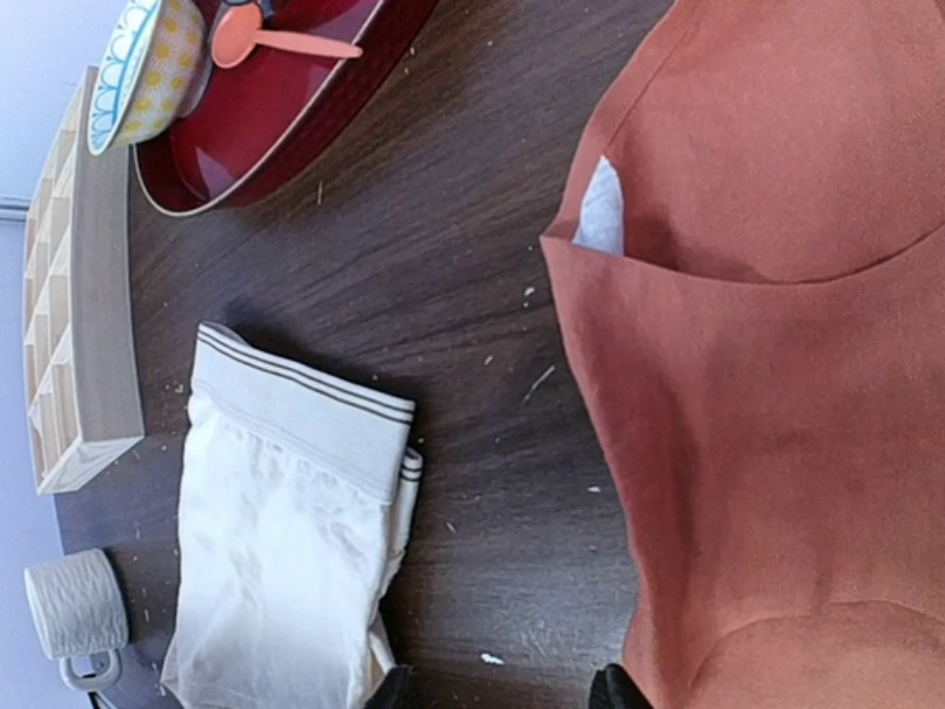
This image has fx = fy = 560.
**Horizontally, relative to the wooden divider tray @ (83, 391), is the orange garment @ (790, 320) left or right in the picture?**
right

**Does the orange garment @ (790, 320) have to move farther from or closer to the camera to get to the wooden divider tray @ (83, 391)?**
farther

